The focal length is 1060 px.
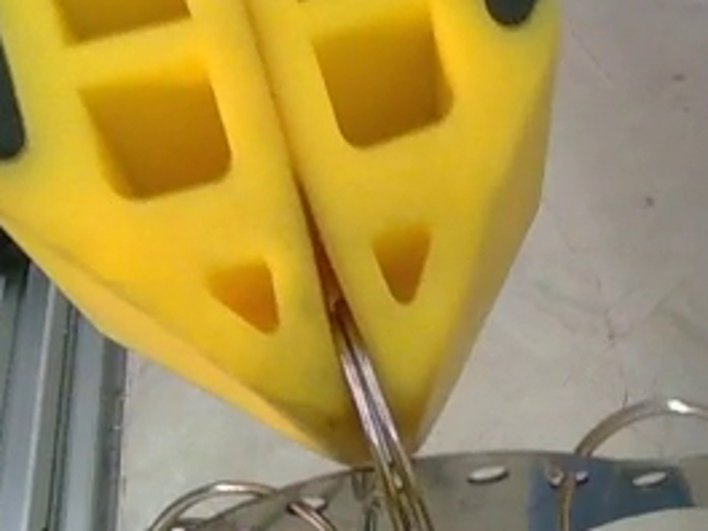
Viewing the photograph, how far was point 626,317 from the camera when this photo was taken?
31.8 cm

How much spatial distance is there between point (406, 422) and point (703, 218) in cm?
27.1

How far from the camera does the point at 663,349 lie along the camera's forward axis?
310 millimetres

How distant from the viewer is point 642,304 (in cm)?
32.0

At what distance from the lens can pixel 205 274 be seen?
86mm

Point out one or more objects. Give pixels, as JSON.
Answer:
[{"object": "ring", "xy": [387, 451]}]

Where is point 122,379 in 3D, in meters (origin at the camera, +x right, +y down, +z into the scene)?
(-0.073, 0.036, 0.344)

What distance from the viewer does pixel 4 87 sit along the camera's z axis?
8.7 centimetres

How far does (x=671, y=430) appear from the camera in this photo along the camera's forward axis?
29.5 cm

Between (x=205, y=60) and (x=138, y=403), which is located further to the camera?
(x=138, y=403)

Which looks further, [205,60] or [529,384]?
[529,384]

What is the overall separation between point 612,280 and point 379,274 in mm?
253

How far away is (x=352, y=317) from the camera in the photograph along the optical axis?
0.09 metres

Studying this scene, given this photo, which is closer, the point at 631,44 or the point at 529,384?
the point at 529,384

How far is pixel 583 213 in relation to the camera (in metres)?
0.34

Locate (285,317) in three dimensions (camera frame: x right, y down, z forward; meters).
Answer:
(-0.005, 0.004, 0.087)

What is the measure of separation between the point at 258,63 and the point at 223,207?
0.041 feet

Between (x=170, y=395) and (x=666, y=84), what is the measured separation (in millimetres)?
204
